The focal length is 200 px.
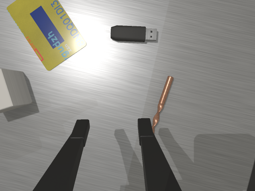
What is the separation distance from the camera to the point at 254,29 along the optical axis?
0.711 feet

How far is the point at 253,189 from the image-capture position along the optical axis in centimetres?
59.4

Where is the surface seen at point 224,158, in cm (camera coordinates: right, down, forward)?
(10.6, 7.0, 22.3)

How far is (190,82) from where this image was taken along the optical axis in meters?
0.222

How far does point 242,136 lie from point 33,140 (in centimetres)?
23.3

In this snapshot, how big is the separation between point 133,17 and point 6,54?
0.149 meters

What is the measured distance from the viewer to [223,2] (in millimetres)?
217

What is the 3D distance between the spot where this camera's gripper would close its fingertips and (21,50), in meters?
0.149

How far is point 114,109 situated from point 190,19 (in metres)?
0.128

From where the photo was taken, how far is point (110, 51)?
22.6cm

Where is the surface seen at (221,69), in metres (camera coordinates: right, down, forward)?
(0.101, -0.029, 0.220)

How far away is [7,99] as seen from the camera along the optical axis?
0.196 m

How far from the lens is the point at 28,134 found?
0.771 feet

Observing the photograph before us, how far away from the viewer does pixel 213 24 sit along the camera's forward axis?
219 millimetres

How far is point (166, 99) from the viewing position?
0.737 feet

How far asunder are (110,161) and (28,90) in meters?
0.122

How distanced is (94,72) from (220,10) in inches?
5.93

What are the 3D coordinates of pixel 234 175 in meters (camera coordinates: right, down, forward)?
(0.117, 0.088, 0.223)

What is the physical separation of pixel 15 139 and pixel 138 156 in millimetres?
143
